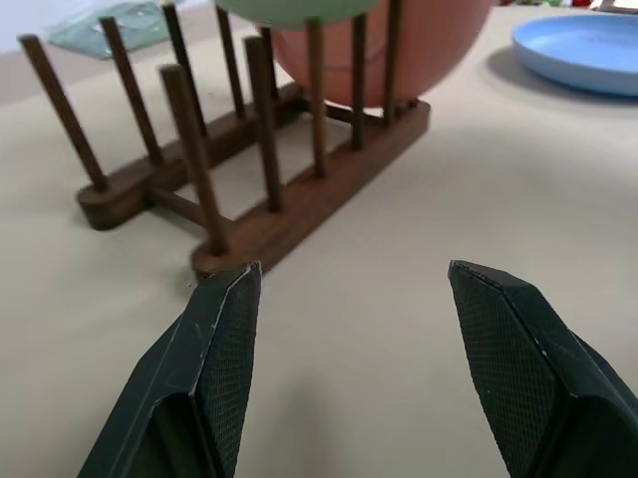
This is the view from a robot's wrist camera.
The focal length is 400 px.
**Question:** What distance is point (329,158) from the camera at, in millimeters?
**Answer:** 233 millimeters.

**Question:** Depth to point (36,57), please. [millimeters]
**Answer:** 172 millimeters.

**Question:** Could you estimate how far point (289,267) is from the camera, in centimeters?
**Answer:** 19.6 centimeters.

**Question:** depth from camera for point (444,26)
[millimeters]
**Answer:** 218 millimeters.

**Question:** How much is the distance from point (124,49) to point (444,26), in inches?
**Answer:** 6.8 inches.

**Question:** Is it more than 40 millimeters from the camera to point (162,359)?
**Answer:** Yes.

